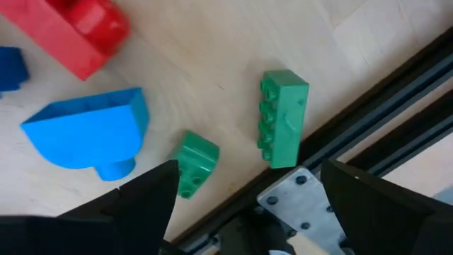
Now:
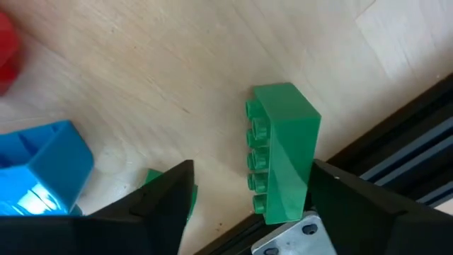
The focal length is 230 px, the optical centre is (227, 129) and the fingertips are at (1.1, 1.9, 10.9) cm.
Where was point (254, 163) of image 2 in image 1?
[266, 119]
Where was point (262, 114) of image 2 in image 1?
[272, 84]
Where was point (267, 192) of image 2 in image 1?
[274, 142]
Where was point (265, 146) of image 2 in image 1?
[273, 108]
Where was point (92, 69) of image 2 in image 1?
[165, 53]
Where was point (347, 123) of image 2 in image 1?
[327, 104]
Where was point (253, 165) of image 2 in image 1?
[265, 121]
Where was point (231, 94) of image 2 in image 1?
[251, 76]
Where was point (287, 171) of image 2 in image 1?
[287, 125]
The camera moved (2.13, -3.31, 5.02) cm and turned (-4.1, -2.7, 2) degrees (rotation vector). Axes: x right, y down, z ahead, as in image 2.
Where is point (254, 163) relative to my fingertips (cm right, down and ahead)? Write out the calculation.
Same point in image 1: (266, 119)
Lens distortion: small
With the camera's turn undone = (266, 119) rotated by (4.1, 2.7, -2) degrees = (277, 101)
Disparity in y = 101 - 163 = -62 px
Pixels from centre = 101 - 129 = -28 px
Depth = (focal length × move down - pixels from centre × move ahead) / disparity = (230 × (-3.31) - (-28) × 5.02) / (-62) = (-761.3 - (-140.56)) / (-62) = -620.74 / (-62) = 10.0 cm
Right of the camera = (x - centre x) × depth / focal length = (254 - 227) × 10.0 / 230 = 1.2 cm
Down from the camera = (y - centre y) × depth / focal length = (163 - 129) × 10.0 / 230 = 1.5 cm
Offset = (right, down, depth) - fingertips = (1.2, 1.5, 10.0) - (1.1, 1.9, 10.9) = (0.1, -0.4, -0.9) cm
Would closing now pinch that exact spot? yes
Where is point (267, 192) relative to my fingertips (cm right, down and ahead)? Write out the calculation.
Same point in image 1: (274, 142)
Lens distortion: small
With the camera's turn undone = (274, 142) rotated by (4.1, 2.7, -2) degrees = (285, 124)
Disparity in y = 124 - 192 = -68 px
Pixels from centre = 124 - 129 = -5 px
Depth = (focal length × move down - pixels from centre × move ahead) / disparity = (230 × (-3.31) - (-5) × 5.02) / (-68) = (-761.3 - (-25.1)) / (-68) = -736.2 / (-68) = 10.8 cm
Right of the camera = (x - centre x) × depth / focal length = (267 - 227) × 10.8 / 230 = 1.9 cm
Down from the camera = (y - centre y) × depth / focal length = (192 - 129) × 10.8 / 230 = 3.0 cm
Offset = (right, down, depth) - fingertips = (1.9, 3.0, 10.8) - (1.1, 1.9, 10.9) = (0.8, 1.1, -0.1) cm
Would closing now pinch that exact spot? yes
